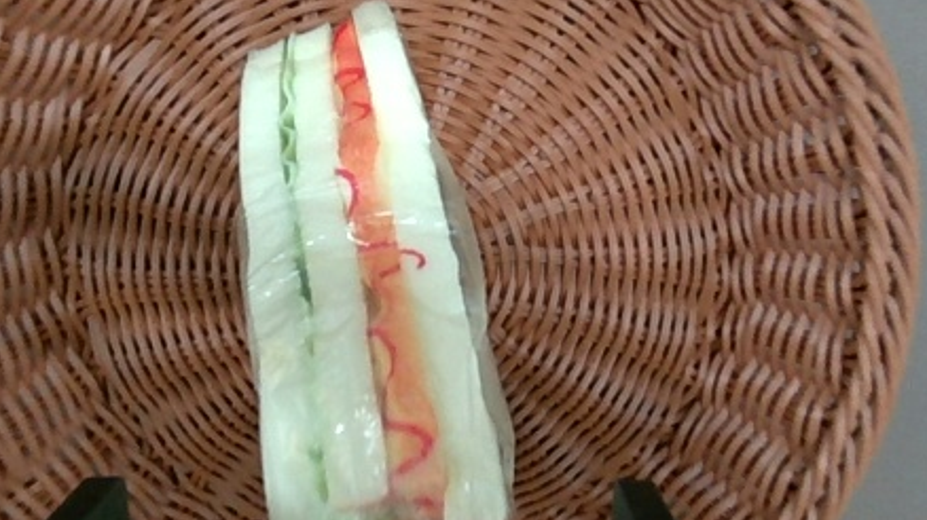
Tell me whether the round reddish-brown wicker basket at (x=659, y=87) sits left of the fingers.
No
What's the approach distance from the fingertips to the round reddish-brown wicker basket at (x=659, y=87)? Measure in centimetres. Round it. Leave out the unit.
11
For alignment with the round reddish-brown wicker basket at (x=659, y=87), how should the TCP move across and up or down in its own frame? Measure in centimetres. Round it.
right by 8, then up by 8
